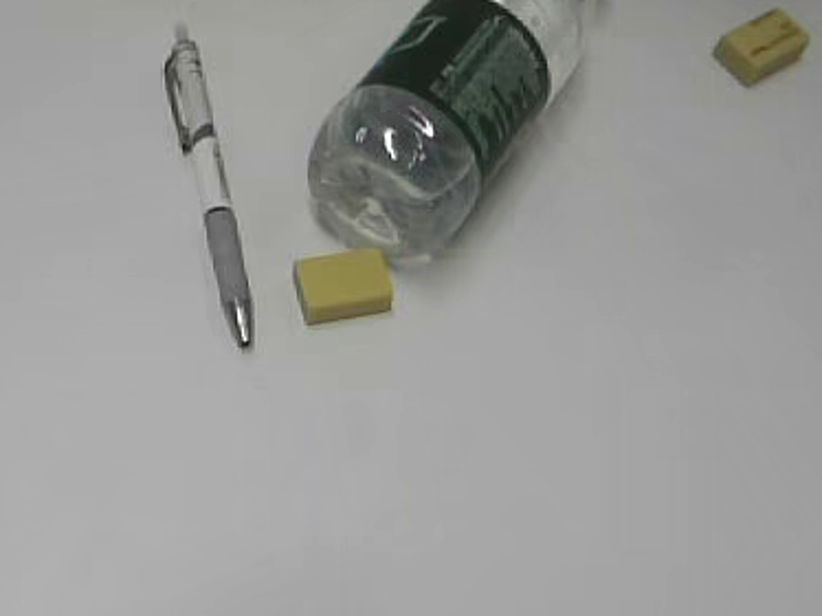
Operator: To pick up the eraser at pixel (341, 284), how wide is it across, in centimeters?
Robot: 2.3 centimeters
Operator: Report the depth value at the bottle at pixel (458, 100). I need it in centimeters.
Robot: 35.9 centimeters
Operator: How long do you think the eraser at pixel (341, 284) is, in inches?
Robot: 1.4 inches
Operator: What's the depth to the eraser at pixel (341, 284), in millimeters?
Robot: 378 millimeters
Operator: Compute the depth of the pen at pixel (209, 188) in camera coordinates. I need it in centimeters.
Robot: 39.4 centimeters
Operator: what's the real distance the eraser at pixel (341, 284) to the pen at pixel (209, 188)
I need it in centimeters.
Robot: 6.3 centimeters
